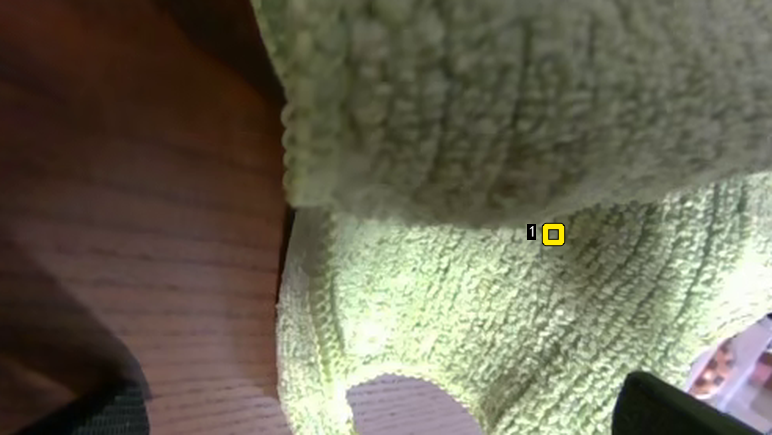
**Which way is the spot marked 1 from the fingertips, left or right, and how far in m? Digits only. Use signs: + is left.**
-0.043

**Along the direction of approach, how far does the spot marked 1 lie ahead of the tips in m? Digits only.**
0.033

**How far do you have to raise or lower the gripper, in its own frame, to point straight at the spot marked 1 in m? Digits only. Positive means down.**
-0.018

